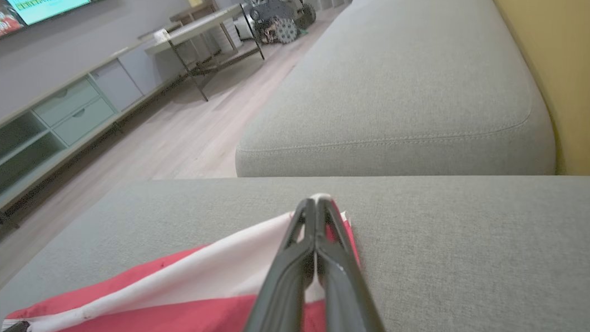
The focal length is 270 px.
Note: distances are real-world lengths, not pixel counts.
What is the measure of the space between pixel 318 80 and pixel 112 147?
2.051m

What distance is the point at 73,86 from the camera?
1.905m

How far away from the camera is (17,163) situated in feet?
5.751

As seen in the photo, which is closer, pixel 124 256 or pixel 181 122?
pixel 124 256

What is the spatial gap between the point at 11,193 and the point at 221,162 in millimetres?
1393

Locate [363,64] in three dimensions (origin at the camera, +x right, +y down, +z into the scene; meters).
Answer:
(0.145, -0.214, 0.585)

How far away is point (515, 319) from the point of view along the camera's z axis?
148 millimetres

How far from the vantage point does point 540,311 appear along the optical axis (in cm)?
14.6

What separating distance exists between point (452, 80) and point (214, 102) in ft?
6.040

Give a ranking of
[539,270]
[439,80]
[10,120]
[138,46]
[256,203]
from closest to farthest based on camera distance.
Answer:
1. [539,270]
2. [256,203]
3. [439,80]
4. [10,120]
5. [138,46]

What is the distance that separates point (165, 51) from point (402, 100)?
8.329 ft

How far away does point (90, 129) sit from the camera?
6.513 ft

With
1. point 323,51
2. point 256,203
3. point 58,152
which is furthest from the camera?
point 58,152

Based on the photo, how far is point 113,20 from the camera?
243.7 centimetres

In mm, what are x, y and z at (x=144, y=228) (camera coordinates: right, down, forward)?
(-208, 87, 388)

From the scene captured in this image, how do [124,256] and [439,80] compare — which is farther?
[439,80]

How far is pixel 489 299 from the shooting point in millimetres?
162

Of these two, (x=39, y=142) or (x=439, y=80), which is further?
(x=39, y=142)

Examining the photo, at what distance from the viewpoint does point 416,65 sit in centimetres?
51.0

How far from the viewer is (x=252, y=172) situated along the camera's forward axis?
1.814 ft

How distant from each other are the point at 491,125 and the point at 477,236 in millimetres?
237

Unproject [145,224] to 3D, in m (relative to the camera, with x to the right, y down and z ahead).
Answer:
(-0.213, 0.084, 0.399)
